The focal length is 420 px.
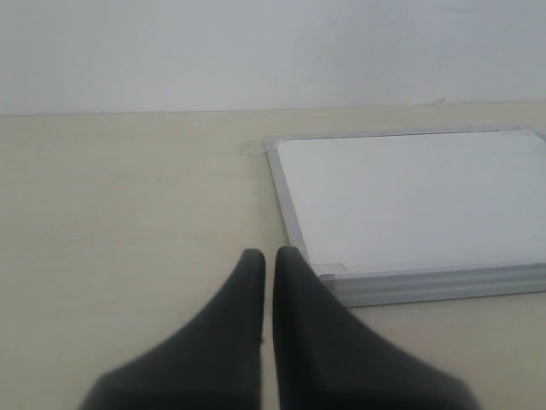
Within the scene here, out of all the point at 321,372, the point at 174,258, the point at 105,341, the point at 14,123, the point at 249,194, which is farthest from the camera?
the point at 14,123

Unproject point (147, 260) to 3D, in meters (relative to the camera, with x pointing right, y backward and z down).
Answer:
(-0.113, -0.382, 0.068)

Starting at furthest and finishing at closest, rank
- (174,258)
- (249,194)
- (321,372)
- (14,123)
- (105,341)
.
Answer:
(14,123) > (249,194) > (174,258) > (105,341) > (321,372)

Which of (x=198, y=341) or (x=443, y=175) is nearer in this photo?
(x=198, y=341)

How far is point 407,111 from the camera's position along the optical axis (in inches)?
26.83

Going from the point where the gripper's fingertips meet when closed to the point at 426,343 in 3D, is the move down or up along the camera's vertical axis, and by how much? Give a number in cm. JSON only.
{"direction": "down", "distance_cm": 8.5}

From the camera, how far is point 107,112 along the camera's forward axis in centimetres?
65.6

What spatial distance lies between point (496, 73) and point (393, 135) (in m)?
0.234

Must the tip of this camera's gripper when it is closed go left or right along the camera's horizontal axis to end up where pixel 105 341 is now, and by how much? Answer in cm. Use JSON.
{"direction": "left", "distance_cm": 12.4}

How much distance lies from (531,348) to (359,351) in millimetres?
318

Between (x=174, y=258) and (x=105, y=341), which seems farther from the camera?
(x=174, y=258)

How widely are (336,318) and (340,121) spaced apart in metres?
0.590

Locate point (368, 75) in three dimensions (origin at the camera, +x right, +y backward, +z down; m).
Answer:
(0.153, -0.666, -0.174)

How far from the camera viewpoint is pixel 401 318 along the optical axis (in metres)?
0.334

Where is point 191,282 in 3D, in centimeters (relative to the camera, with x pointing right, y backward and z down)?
(-6.8, -36.1, 8.2)

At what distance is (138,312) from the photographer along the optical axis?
1.094 feet

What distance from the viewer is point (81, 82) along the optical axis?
2.055ft

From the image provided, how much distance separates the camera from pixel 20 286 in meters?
0.354

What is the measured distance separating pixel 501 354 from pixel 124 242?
32.9 centimetres

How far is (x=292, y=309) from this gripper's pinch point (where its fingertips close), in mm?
38

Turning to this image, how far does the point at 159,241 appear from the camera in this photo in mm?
406

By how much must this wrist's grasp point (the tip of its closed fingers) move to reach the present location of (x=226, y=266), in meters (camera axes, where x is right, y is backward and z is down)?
(-0.042, -0.259, 0.040)

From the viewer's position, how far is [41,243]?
1.309 feet

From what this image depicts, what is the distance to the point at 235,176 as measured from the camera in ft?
1.664

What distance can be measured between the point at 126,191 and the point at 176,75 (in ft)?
0.773

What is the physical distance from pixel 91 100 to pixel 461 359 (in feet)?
1.933

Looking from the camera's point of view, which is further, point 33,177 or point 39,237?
point 33,177
